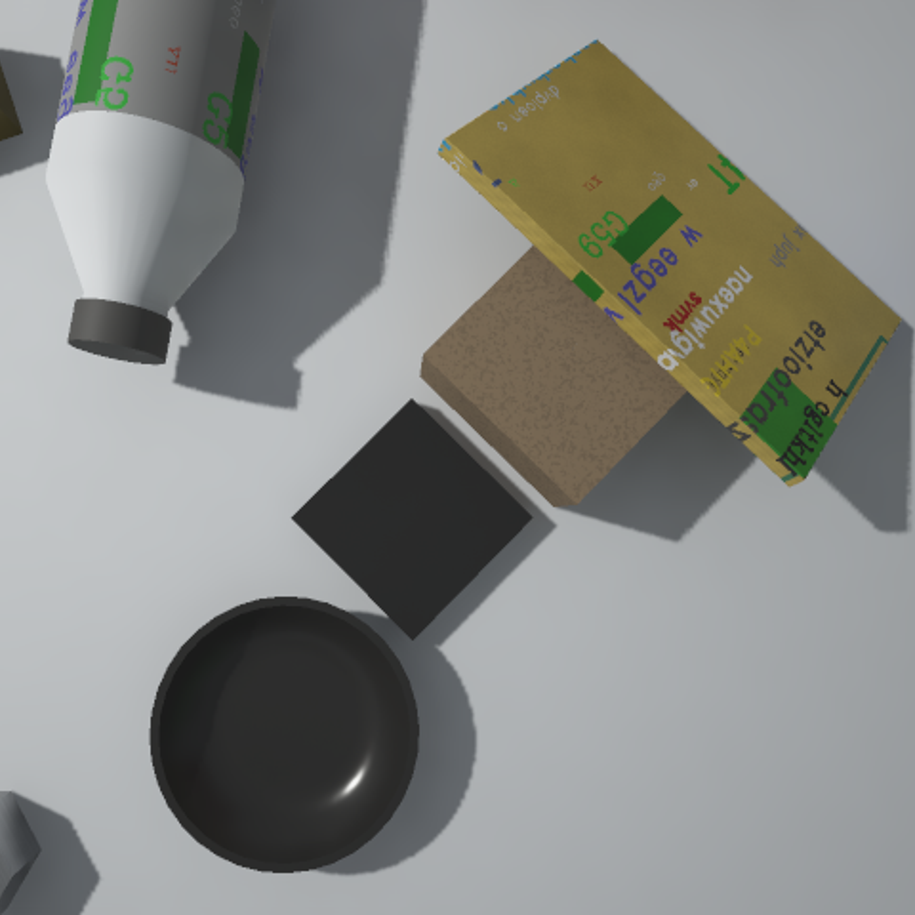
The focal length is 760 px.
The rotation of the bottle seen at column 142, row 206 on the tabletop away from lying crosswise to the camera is 82 degrees.
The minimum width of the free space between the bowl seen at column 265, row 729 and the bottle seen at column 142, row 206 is 83 mm.
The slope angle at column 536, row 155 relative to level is 26 degrees.
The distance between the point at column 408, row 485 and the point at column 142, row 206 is 121 mm.
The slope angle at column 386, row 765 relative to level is 45 degrees.
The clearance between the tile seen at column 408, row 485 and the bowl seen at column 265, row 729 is 10 mm.
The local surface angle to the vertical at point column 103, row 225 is 61 degrees.
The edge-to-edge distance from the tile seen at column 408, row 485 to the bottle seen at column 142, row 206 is 66 mm.
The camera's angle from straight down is 7 degrees.
